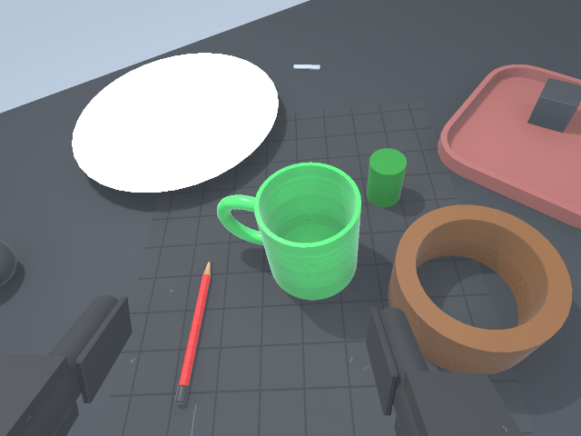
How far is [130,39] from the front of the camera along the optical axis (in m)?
2.17

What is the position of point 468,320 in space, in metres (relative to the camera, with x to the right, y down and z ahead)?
(0.124, 0.071, 0.274)

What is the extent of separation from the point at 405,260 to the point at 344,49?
0.33 m

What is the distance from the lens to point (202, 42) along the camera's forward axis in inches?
20.57

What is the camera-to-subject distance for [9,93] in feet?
6.49

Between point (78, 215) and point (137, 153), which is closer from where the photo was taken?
point (78, 215)

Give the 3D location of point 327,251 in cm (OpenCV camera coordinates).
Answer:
(2.2, 2.0, 24.1)

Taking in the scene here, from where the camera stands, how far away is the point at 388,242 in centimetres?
31.7

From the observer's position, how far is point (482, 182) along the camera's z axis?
337 mm

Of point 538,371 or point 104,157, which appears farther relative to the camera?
point 104,157

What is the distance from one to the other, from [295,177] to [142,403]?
0.604 feet

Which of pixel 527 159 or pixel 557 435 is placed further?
pixel 527 159

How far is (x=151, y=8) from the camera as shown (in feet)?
7.72

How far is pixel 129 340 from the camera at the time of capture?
290 millimetres

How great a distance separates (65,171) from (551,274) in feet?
1.40

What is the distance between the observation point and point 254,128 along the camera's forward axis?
1.283 feet

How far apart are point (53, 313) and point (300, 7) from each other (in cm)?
48.2
